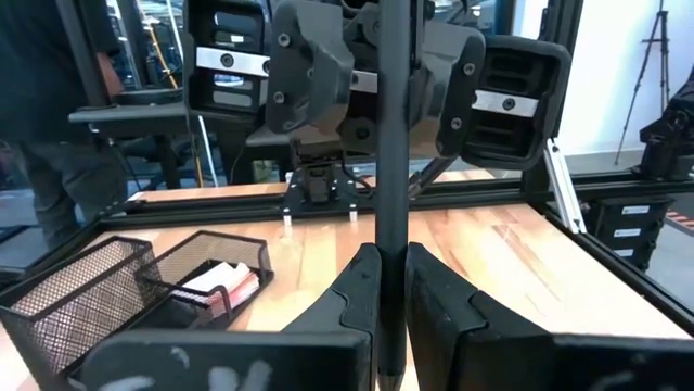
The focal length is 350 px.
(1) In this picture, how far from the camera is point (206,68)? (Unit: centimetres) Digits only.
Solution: 16.5
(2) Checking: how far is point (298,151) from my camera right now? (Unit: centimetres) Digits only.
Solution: 53.9
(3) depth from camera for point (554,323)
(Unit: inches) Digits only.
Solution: 13.6
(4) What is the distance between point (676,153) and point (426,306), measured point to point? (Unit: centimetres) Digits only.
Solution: 75.0
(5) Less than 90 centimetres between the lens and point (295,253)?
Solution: Yes
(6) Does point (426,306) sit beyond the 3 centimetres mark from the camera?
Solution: Yes
